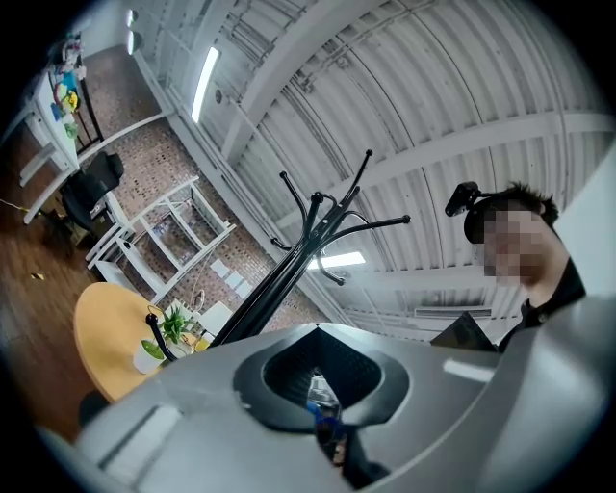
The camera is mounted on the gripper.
Between the spot at pixel (243,294) and the spot at pixel (312,236), the one lying at greater depth is the spot at pixel (243,294).
The spot at pixel (268,238) appears at a camera distance of 312 cm.
The depth at the spot at pixel (378,313) is 343 cm.
Measured in 3D, the distance from the spot at pixel (238,234) to the spot at pixel (229,168) is 125 cm.
